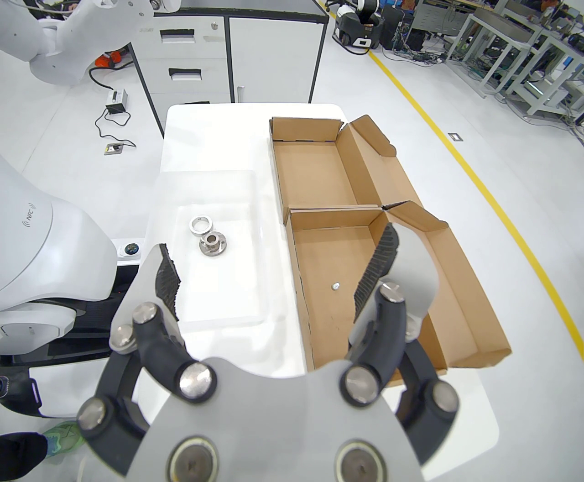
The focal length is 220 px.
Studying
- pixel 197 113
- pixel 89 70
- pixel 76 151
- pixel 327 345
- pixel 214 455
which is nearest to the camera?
pixel 214 455

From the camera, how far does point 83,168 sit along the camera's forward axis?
1477mm

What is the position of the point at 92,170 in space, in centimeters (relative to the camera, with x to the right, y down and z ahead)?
(-129.9, -43.1, 147.7)

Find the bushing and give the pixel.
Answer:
(213, 241)

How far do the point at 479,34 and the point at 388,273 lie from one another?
4.937 m

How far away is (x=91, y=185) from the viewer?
4.607ft

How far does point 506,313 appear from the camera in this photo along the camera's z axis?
119.2 cm

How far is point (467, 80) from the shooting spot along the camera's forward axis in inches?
107.75

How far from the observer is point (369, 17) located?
9.149ft

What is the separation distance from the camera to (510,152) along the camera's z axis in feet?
6.608

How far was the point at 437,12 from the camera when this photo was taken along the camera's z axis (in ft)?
8.927

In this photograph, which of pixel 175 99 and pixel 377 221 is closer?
pixel 377 221

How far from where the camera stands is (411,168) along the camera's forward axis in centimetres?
176.0

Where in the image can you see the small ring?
[201,224]

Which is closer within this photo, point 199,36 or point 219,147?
point 219,147

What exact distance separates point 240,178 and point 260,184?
0.297 feet

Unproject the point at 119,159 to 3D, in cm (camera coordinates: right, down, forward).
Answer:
(-115.9, -52.4, 154.4)

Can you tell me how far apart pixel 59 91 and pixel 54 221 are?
2.716 metres

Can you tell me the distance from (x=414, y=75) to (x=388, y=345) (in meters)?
3.771
